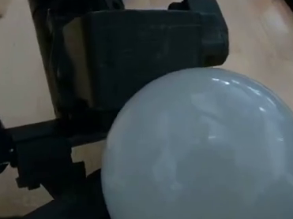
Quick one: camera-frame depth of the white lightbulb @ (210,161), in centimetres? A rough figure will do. 6 centimetres, roughly.
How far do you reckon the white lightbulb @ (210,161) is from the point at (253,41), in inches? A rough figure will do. Looks like 15 inches.
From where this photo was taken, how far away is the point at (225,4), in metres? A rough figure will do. It's about 0.43 metres away.
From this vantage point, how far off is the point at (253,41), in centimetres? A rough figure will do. Looks like 39 centimetres.
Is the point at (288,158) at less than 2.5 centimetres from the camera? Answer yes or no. No.
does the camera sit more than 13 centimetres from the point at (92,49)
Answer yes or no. No.
